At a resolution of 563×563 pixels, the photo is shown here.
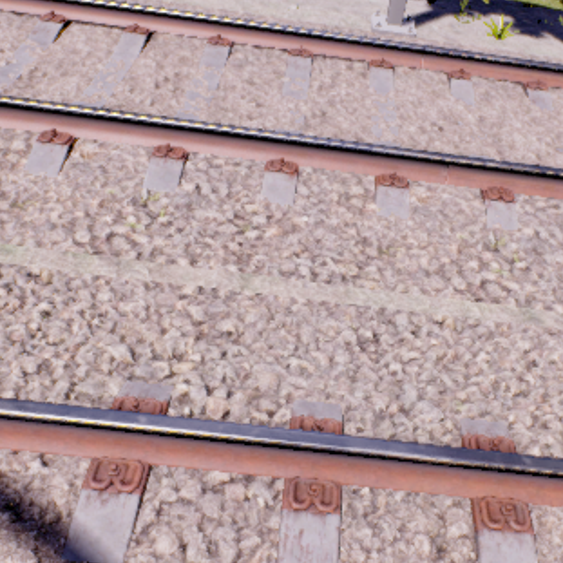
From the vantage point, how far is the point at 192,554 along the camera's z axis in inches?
84.8

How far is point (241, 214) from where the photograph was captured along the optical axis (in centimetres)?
387

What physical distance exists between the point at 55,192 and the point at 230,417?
211 cm

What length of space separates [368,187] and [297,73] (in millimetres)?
1907

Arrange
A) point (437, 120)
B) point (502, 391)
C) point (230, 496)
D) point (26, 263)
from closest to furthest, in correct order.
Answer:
1. point (230, 496)
2. point (502, 391)
3. point (26, 263)
4. point (437, 120)

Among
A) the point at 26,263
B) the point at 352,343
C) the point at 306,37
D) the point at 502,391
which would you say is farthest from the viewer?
the point at 306,37

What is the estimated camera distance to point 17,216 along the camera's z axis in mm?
3745

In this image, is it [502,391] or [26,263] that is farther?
[26,263]

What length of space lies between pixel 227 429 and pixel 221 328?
2.85ft

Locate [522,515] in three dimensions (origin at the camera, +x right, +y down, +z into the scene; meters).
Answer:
(0.99, 0.96, 2.26)

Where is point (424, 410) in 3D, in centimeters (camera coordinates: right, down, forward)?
(69, 62, 270)

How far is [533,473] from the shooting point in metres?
2.26

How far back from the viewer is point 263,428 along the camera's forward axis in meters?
2.32

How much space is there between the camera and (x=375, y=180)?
13.5ft

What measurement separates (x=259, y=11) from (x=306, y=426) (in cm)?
596

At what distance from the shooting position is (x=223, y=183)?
4.04 meters

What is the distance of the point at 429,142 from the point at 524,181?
907 mm

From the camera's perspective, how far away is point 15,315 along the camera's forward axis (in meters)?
3.06

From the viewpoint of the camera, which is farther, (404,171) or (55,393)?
(404,171)

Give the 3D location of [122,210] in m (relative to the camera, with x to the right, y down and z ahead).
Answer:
(-1.00, -0.44, 3.82)

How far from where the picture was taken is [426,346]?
311 centimetres

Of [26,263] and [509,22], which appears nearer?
[26,263]

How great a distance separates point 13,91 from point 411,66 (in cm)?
355
